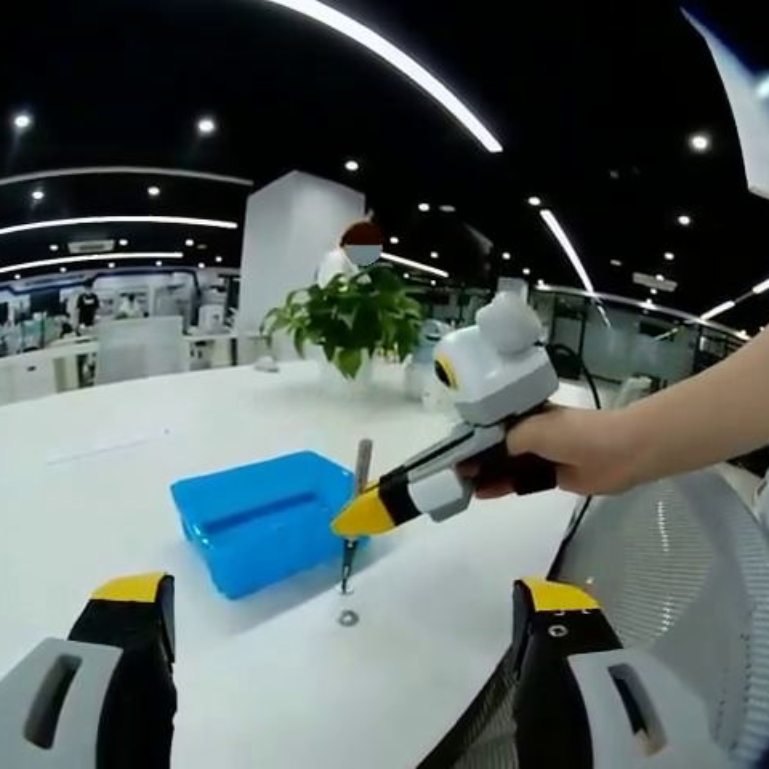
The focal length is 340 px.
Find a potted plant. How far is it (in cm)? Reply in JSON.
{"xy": [362, 316], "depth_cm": 73.4}
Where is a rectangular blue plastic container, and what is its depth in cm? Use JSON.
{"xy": [255, 519], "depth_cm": 32.8}
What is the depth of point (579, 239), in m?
3.211
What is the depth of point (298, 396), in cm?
83.9
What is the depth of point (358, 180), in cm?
304.5
